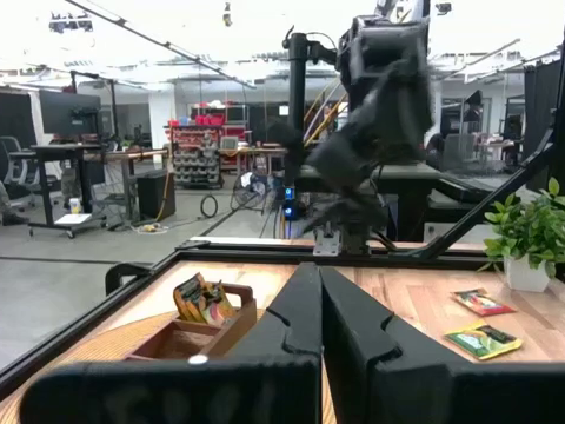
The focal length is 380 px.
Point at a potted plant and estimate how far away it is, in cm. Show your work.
Pixel: (539, 229)
Opposite edges: (496, 201), (555, 263)
Apparent span = √((555 - 496)² + (263 - 201)²) = 86 px
Actual span ≈ 13.9 cm
Depth = focal length · actual span / apparent span = 380 · 13.9 / 86 = 61.4 cm
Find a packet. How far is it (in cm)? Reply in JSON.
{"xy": [482, 340], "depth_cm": 48.1}
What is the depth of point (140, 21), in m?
4.282
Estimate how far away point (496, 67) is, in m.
3.999
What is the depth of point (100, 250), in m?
3.096
